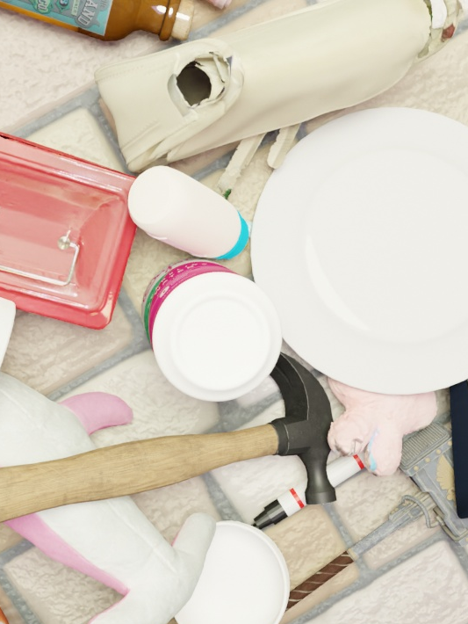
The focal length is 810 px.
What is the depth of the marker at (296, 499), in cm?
72.1
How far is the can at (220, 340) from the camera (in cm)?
60.9
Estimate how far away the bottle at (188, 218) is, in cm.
62.5
